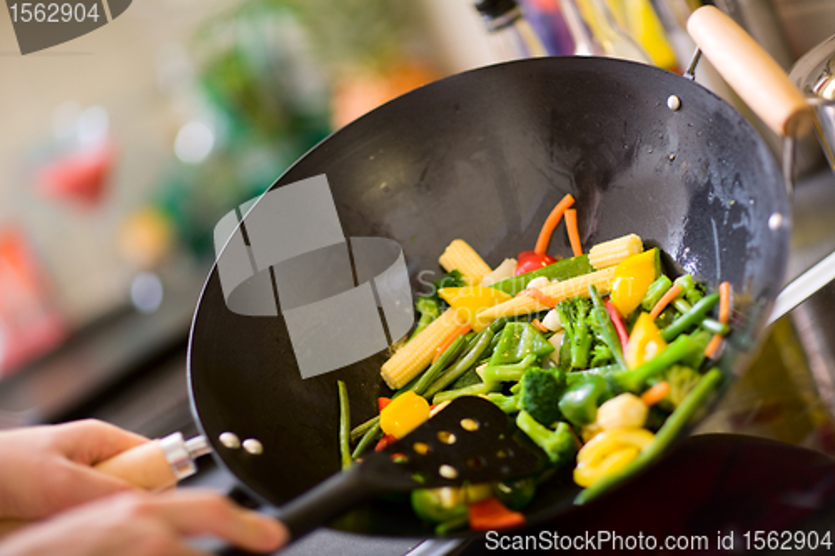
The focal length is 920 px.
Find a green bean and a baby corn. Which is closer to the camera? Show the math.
Green bean: at (658, 438), depth ≈ 38.1 cm
Baby corn: at (551, 293), depth ≈ 50.4 cm
Depths: 38.1 < 50.4
Closer: green bean
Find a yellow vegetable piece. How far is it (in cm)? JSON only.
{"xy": [608, 453], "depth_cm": 40.3}
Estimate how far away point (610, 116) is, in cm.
51.4
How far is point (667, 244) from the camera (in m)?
0.494
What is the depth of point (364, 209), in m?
0.572
